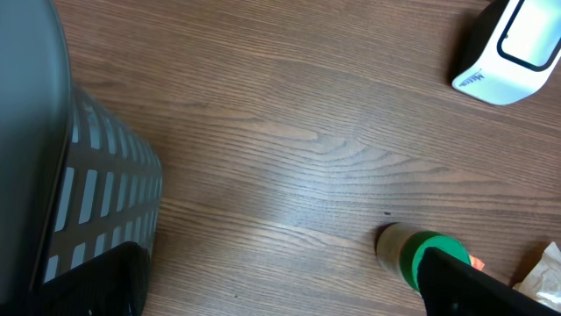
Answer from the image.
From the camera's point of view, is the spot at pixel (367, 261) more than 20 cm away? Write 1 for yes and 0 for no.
1

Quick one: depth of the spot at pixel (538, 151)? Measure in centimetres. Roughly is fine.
40 cm

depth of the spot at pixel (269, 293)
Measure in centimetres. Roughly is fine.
35 cm

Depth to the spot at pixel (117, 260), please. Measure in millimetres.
82 mm

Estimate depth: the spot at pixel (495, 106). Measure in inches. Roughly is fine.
16 in

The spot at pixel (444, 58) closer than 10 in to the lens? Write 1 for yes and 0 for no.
0

